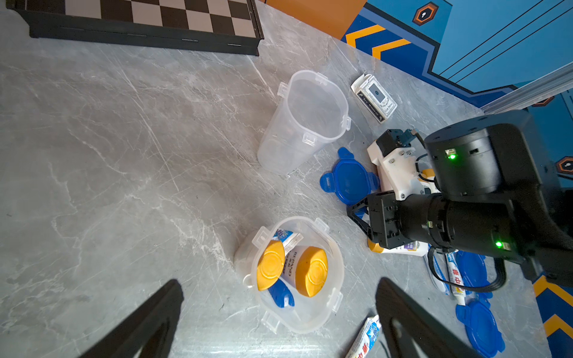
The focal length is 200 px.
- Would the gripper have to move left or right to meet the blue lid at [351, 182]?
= right
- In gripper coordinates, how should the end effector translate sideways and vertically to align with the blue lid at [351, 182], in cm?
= right by 13.3 / down by 9.1
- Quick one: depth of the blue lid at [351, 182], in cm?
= 37.5
